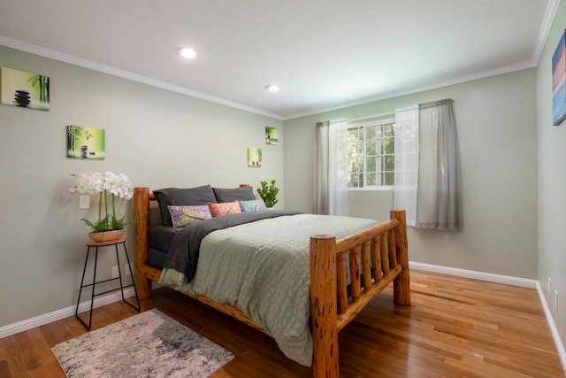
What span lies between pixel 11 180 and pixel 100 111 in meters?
0.94

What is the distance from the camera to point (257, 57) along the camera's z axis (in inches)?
99.0

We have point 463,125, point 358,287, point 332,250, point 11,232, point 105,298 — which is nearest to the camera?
point 332,250

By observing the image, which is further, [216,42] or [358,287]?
[216,42]

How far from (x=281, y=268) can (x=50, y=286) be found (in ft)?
7.28

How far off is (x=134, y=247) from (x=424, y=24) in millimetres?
3414

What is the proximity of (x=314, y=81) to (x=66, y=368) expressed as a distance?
3.34m

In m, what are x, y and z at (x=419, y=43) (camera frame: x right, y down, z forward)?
(1.20, -1.28, 2.29)

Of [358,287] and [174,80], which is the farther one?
[174,80]

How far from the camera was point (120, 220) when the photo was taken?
2467 millimetres

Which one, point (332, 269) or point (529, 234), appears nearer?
point (332, 269)

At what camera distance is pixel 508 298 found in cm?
254

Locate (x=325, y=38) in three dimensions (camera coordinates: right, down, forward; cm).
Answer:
(36, -126, 219)

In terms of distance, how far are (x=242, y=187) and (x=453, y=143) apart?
108 inches

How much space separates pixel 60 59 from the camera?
93.4 inches

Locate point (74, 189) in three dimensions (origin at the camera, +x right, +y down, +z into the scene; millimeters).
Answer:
(-1815, 8, 2270)

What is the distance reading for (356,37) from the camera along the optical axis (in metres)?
2.18

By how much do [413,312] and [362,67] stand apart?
244 centimetres

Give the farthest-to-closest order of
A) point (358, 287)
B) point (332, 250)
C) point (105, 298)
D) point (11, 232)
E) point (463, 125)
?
point (463, 125)
point (105, 298)
point (11, 232)
point (358, 287)
point (332, 250)

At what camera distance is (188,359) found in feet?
5.69

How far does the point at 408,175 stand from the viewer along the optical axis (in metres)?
3.46

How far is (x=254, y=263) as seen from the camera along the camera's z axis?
167cm

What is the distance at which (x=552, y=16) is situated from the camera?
1.90 m
